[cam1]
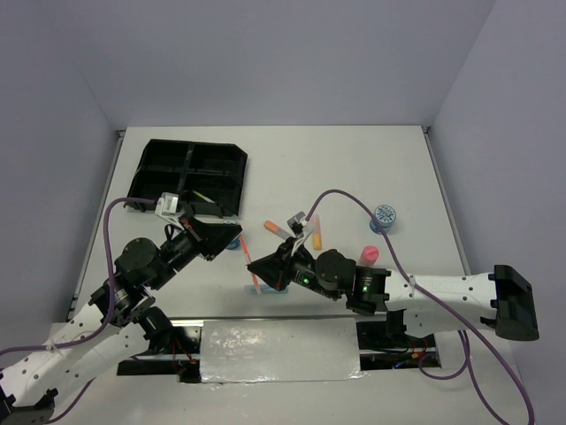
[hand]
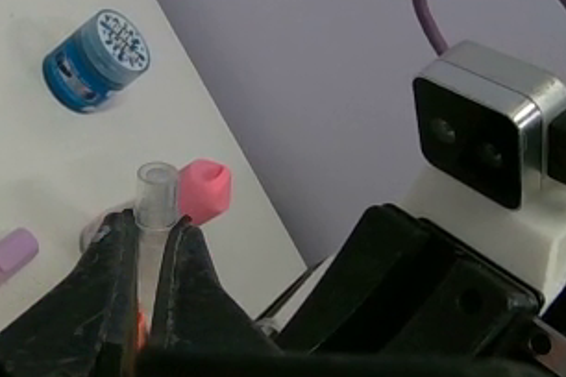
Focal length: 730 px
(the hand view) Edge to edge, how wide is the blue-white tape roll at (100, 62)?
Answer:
63 mm.
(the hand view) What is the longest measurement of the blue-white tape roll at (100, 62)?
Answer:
92 mm.
